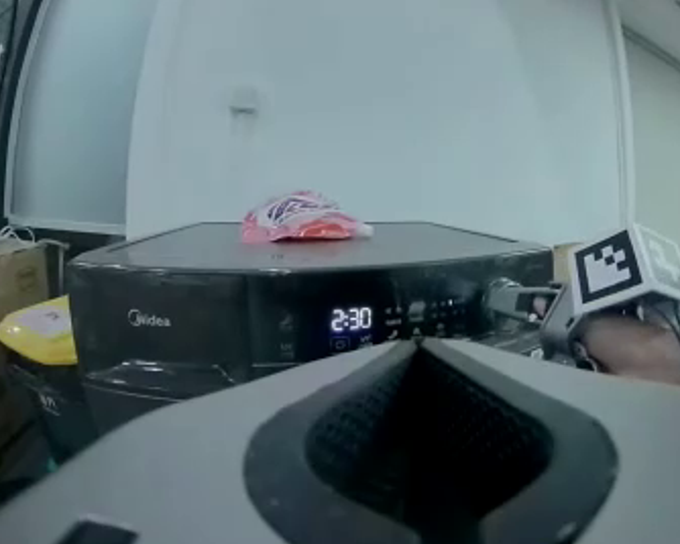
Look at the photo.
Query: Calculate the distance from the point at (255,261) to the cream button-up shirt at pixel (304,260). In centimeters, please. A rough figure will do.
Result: not found
Query: How far away from the viewer does the point at (493,306) sit? In centimeters, please. A rough figure will do.
Result: 33
Query: what depth is the point at (617,310) at
In centimeters, please. A rough figure will do.
Result: 19
